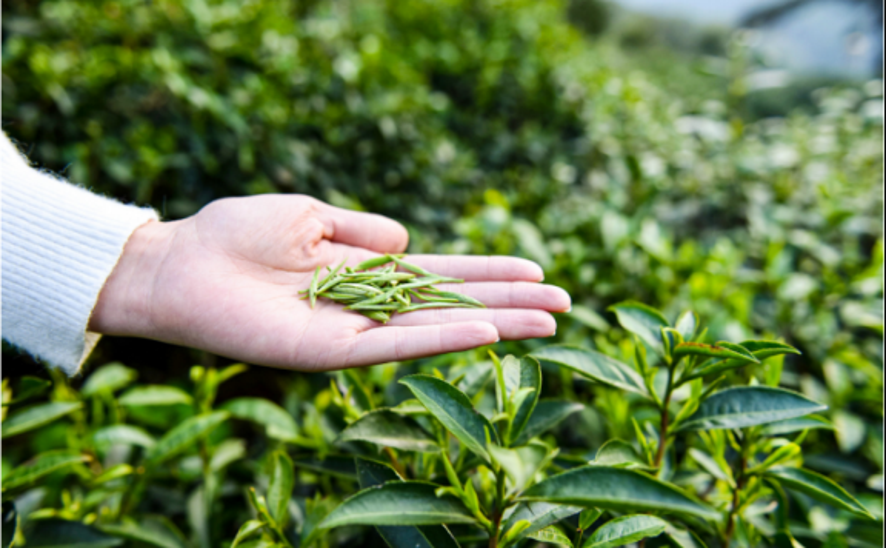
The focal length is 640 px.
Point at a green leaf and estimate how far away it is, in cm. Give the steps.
Location: (616, 491)
Endpoints: (526, 490), (719, 514)
Size in pixels = √((719 − 526)² + (514 − 490)²) = 194 px
True size ≈ 7.7 cm
Distance = focal length × true size / size in pixels = 640 × 7.7 / 194 = 25.4 cm
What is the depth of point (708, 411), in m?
0.33
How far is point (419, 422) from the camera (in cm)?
35.0
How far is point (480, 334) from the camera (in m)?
0.36
